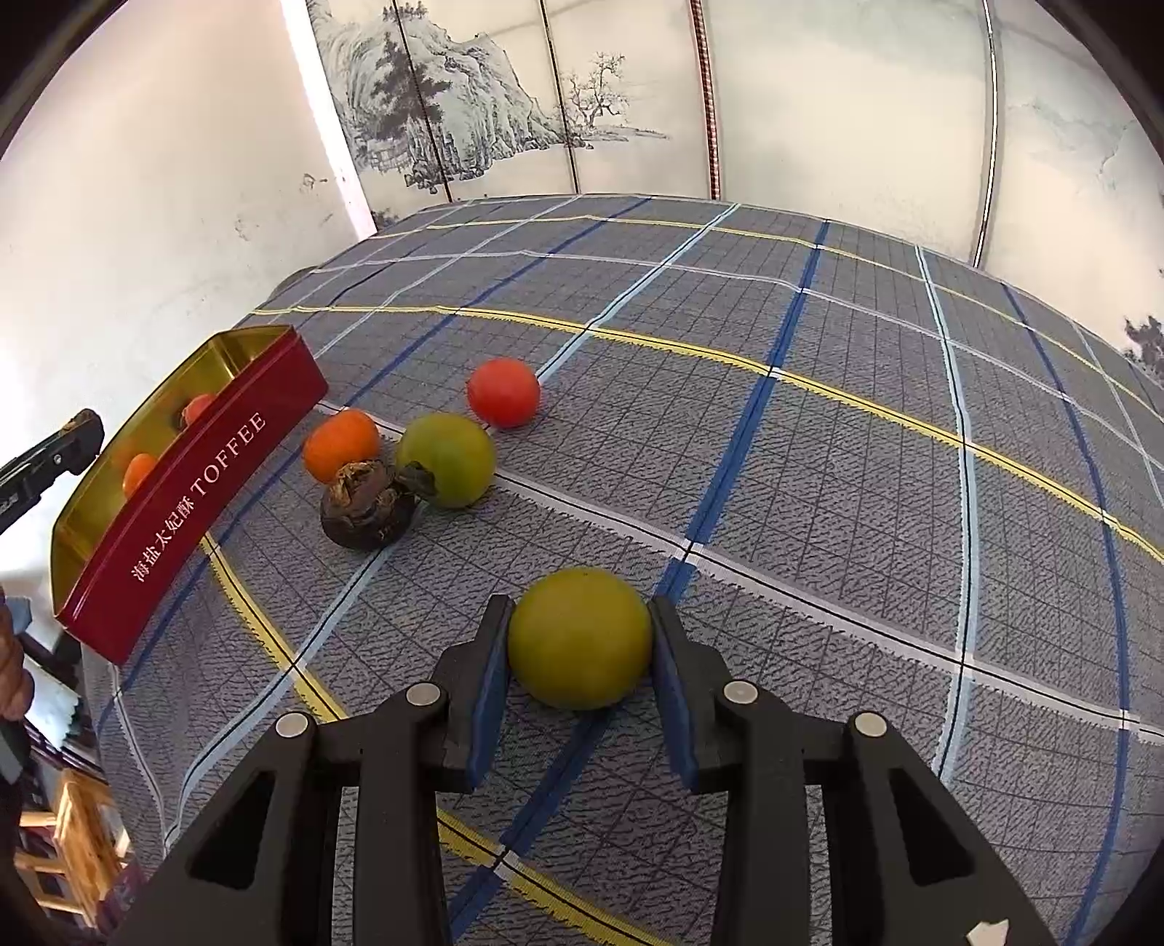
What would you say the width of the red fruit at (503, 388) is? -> 31 millimetres
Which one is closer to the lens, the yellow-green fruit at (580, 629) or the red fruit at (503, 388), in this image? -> the yellow-green fruit
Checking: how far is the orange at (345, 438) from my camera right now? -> 171 millimetres
